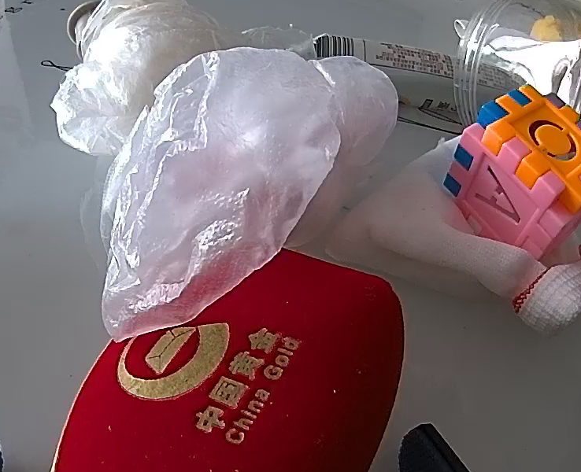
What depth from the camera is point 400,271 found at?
0.498 feet

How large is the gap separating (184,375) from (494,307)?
0.363ft

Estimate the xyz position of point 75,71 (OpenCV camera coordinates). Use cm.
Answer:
(-7.4, -6.2, 15.6)

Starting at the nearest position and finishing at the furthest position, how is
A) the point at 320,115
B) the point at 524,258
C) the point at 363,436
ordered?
the point at 363,436 → the point at 320,115 → the point at 524,258

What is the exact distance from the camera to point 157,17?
169mm

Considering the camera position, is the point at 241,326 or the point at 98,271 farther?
the point at 98,271

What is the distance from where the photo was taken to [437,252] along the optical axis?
0.139m

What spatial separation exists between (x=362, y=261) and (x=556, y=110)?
83 millimetres

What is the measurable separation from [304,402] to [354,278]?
3.1cm

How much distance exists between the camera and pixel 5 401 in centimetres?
10.5

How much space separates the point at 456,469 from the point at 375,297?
0.040 meters

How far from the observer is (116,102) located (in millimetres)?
144

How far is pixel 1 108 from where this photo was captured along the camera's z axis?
0.194 meters

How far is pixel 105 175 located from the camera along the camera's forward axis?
16.8 cm

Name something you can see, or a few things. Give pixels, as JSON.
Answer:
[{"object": "crumpled clear plastic bag", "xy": [224, 179]}]

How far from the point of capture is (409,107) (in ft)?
0.759

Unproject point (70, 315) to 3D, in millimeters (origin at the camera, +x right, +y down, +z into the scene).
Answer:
(-62, 21, 126)

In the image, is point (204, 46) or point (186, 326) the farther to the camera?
point (204, 46)
